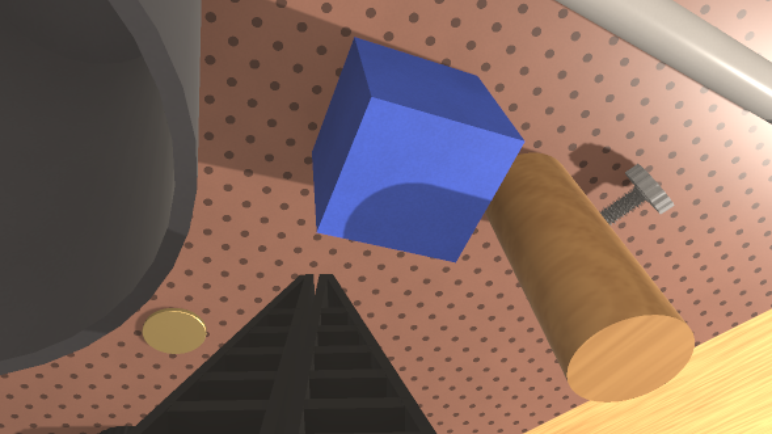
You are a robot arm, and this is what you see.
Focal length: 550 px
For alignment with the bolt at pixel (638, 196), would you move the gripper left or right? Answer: right
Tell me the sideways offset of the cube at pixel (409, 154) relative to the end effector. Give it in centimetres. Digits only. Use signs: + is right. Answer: 2.1
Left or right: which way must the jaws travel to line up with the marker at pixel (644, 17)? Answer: right
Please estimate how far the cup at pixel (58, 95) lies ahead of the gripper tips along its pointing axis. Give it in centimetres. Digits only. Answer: 5.4
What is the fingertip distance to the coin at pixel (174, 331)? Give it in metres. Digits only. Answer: 0.147
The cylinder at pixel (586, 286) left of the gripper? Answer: No
